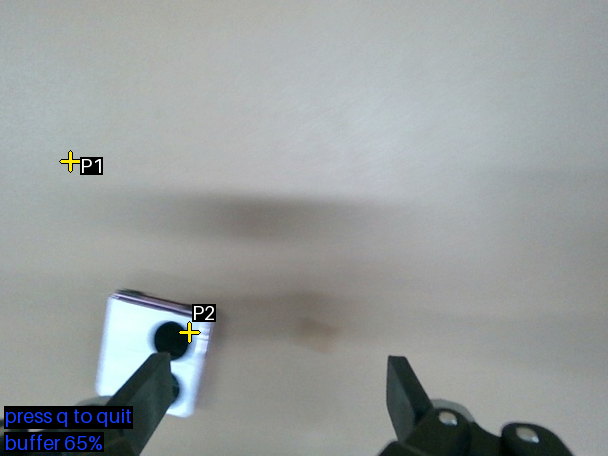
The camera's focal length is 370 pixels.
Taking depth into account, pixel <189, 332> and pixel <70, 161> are 15.4 cm apart.
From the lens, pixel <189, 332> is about 27.0 cm away.
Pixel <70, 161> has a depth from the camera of 27.1 cm.
